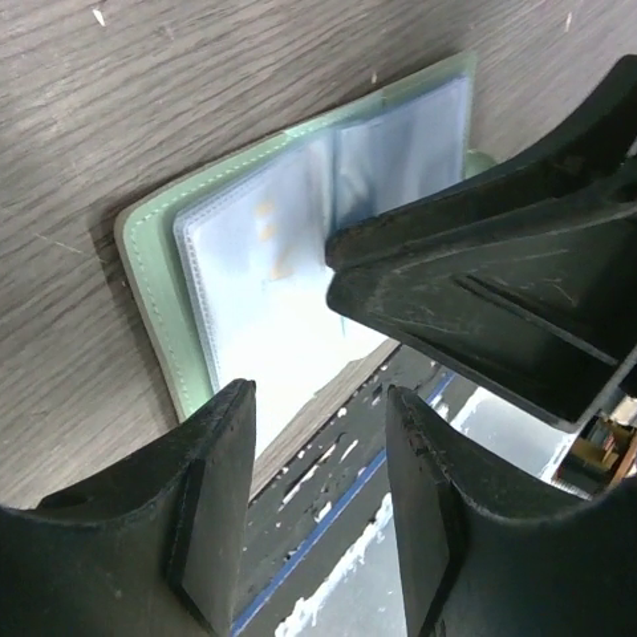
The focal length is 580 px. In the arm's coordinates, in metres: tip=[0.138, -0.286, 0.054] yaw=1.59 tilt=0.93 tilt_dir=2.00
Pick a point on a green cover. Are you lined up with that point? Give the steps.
Green cover: at (146, 242)
Going straight down, the gripper lands at: (231, 346)
Offset right in the picture ~ -0.021 m
Offset up in the picture ~ 0.039 m
Picture right, in the arm's axes = (cos(yaw), sin(yaw)) = (cos(1.59), sin(1.59)) = (-0.019, 1.000)
Picture up, in the arm's axes = (-sin(yaw), cos(yaw)) = (-1.000, -0.019)
Move = offset right * picture right + offset up * picture up = -0.021 * (-0.019, 1.000) + 0.039 * (-1.000, -0.019) = (-0.039, -0.022) m
New position = tip + move = (0.138, -0.286) + (-0.039, -0.022) = (0.099, -0.308) m
Distance to move = sqrt((-0.039)**2 + (-0.022)**2) = 0.045 m
Lined up (within 0.02 m)? 0.045 >= 0.02, so no
